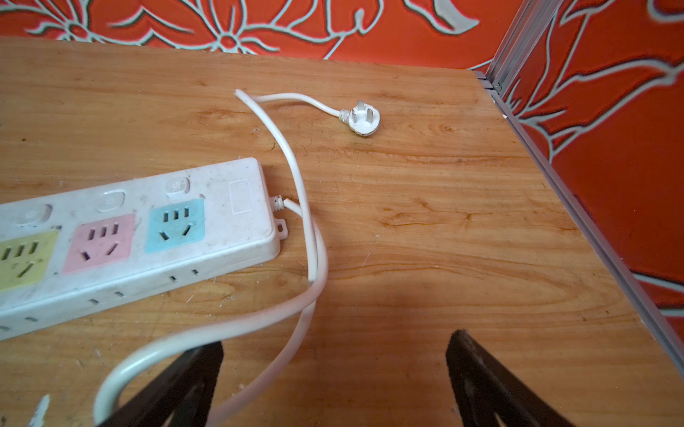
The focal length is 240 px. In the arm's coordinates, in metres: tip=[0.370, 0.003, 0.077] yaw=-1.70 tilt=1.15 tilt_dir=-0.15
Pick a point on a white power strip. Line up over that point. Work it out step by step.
White power strip: pixel (103, 246)
Going straight down, the gripper lands at: (327, 367)
Offset right in the picture ≈ -0.139 m
Offset up in the picture ≈ 0.056 m
Picture right, in the arm's axes = (cos(yaw), sin(yaw)) = (cos(-1.70), sin(-1.70)) = (-0.129, -0.992)
Picture up, in the arm's axes = (-sin(yaw), cos(yaw)) = (0.992, -0.129)
Move = offset right · picture right + offset up · picture up = -0.139 · (-0.129, -0.992) + 0.056 · (0.992, -0.129) = (0.073, 0.131) m
Target = tip + move = (0.370, 0.003) + (0.073, 0.131) = (0.443, 0.134) m
Distance to move = √(0.073² + 0.131²) = 0.150 m
Already lined up (within 0.02 m)? 0.150 ≥ 0.02, so no
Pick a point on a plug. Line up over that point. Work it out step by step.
Plug: pixel (362, 119)
Going straight down, the gripper lands at: (327, 367)
Offset right in the picture ≈ 0.034 m
Offset up in the picture ≈ 0.203 m
Picture right, in the arm's axes = (cos(yaw), sin(yaw)) = (cos(-1.70), sin(-1.70)) = (-0.129, -0.992)
Picture up, in the arm's axes = (-sin(yaw), cos(yaw)) = (0.992, -0.129)
Move = offset right · picture right + offset up · picture up = 0.034 · (-0.129, -0.992) + 0.203 · (0.992, -0.129) = (0.197, -0.060) m
Target = tip + move = (0.370, 0.003) + (0.197, -0.060) = (0.567, -0.057) m
Distance to move = √(0.197² + (-0.060)²) = 0.206 m
Already lined up (within 0.02 m)? 0.206 ≥ 0.02, so no
